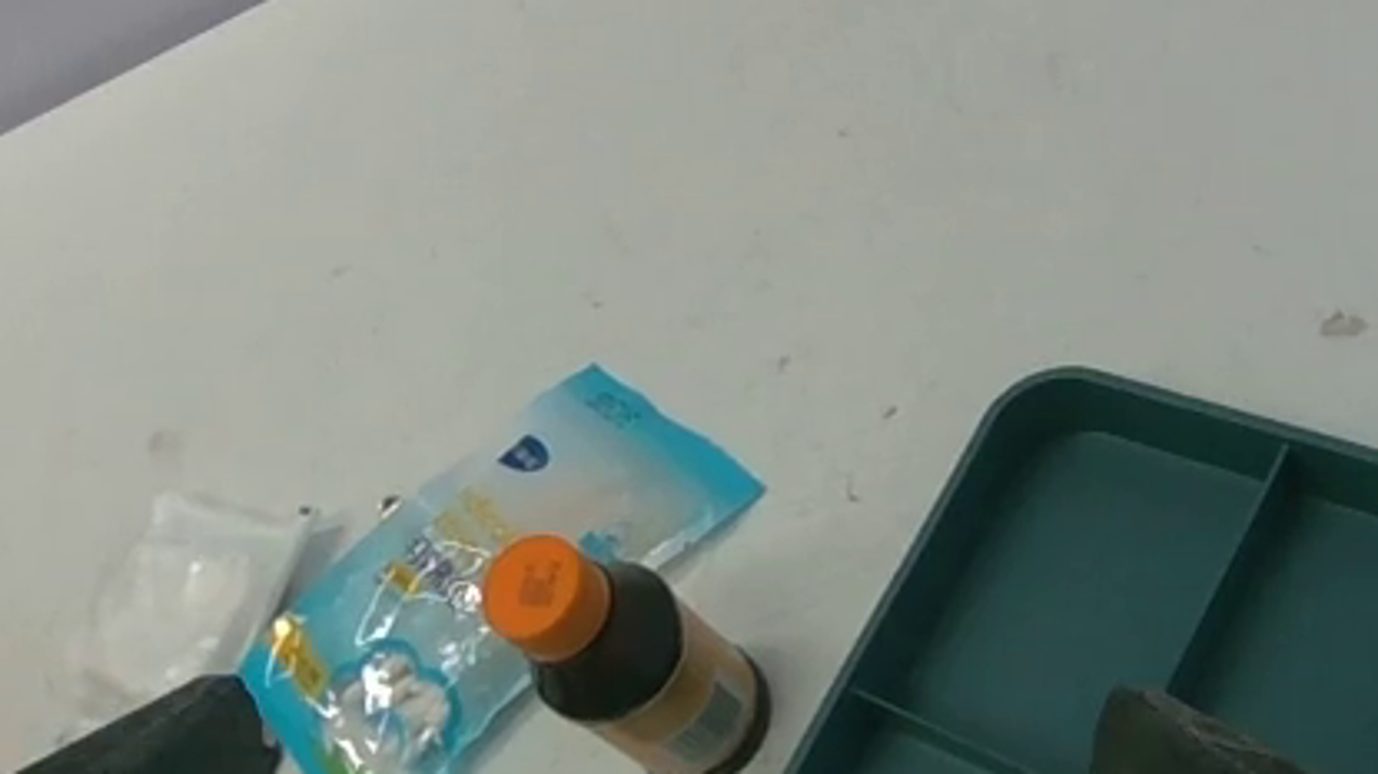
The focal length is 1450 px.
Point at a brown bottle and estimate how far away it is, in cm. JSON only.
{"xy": [645, 672], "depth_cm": 36.6}
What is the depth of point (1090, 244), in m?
0.445
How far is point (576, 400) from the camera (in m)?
0.496
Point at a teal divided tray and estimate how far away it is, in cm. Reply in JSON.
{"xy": [1173, 546], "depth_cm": 38.8}
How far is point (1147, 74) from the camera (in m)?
0.465
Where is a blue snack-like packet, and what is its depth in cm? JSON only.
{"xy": [383, 679], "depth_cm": 46.6}
